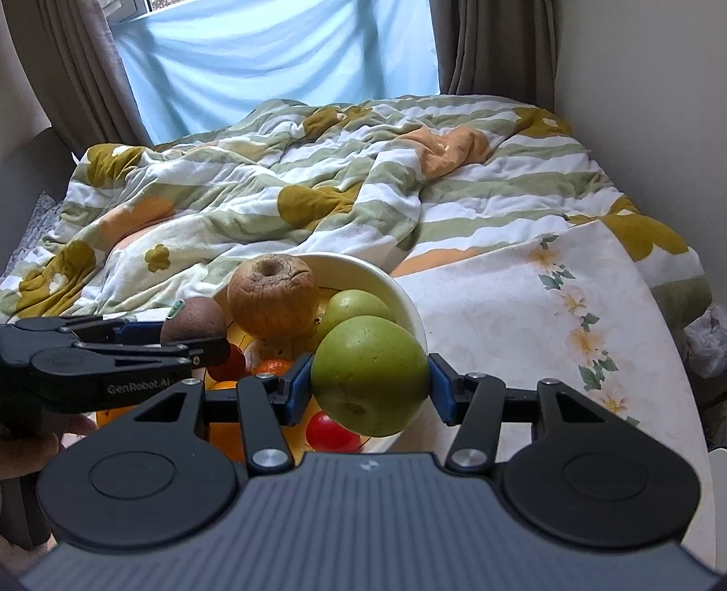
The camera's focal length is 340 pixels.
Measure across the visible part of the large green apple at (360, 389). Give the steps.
Physical size ≈ 4.4 cm
Edge pixels: (337, 423), (403, 328)
Size in the image = sqrt((403 - 337)^2 + (423 - 328)^2) = 116 px
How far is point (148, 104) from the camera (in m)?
1.134
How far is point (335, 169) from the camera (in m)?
0.793
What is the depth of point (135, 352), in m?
0.139
